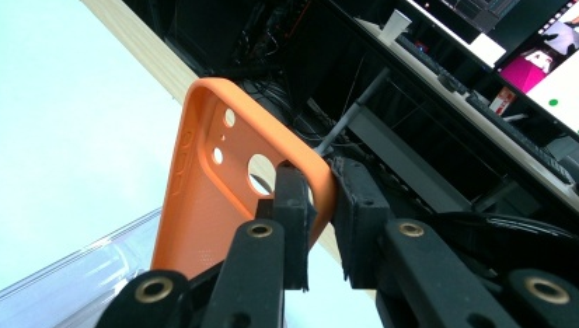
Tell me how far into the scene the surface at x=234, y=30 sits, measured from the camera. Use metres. Looking through the camera, the surface at x=234, y=30 is about 1.49 m away.
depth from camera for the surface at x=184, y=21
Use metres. The surface at x=184, y=21 lies at roughly 1.50 m from the camera.
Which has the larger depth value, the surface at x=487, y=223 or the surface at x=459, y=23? Of the surface at x=487, y=223 and the surface at x=459, y=23, the one sitting further away is the surface at x=459, y=23.
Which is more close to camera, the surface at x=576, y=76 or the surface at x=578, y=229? The surface at x=576, y=76 and the surface at x=578, y=229 differ in depth, and the closer of them is the surface at x=578, y=229.
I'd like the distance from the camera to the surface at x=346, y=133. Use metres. The distance from the camera to the surface at x=346, y=133 is 1.85 m.
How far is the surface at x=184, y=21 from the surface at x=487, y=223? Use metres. The direct distance between the surface at x=184, y=21 and the surface at x=487, y=223 works out to 1.53 m.
